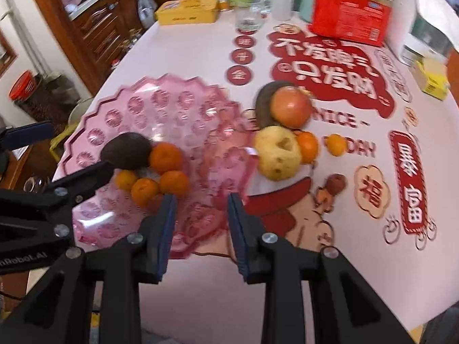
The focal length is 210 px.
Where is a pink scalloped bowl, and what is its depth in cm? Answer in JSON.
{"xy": [190, 113], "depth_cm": 32.2}
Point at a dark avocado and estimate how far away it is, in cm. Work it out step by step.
Pixel: (127, 151)
Edge pixels: (123, 169), (129, 132)
Apparent size = √((129 − 123)² + (169 − 132)²) = 37 px
Actual size ≈ 5.4 cm
Distance from the camera = focal length × actual size ÷ apparent size = 210 × 5.4 ÷ 37 = 30.6 cm
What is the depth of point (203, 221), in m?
0.221
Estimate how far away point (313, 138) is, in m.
0.264
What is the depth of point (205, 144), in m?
0.308
